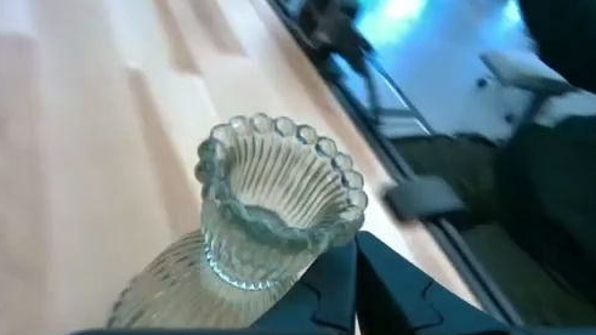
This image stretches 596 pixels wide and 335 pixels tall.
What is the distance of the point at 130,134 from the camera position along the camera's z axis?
231mm

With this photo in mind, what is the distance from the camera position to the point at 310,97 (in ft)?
1.109

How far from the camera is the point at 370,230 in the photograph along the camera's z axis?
246 mm

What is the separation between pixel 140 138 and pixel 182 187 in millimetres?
41

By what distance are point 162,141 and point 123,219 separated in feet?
0.205

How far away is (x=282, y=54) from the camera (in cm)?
37.7

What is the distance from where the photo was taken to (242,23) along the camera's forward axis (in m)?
0.390

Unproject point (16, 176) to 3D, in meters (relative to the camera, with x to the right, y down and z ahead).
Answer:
(-0.128, 0.004, 0.184)

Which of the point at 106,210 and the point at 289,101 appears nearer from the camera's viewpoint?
the point at 106,210

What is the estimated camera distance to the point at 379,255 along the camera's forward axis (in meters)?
0.086

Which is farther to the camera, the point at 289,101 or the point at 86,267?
the point at 289,101

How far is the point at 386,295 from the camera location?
69 millimetres

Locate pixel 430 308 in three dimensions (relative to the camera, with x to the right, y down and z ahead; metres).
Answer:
(0.021, 0.023, 0.061)

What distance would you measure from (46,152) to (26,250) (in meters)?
0.058

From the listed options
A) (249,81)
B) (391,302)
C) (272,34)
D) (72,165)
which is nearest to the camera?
(391,302)

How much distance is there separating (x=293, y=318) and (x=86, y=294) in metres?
0.130

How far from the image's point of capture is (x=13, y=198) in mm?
176

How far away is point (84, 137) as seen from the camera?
216mm

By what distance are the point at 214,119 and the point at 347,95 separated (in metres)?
0.138

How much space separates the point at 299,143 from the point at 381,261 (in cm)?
4.4

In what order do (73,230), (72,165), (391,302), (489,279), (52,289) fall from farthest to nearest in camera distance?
1. (489,279)
2. (72,165)
3. (73,230)
4. (52,289)
5. (391,302)

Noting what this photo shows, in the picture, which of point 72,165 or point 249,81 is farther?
point 249,81

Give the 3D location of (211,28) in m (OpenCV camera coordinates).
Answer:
(-0.077, -0.124, 0.361)
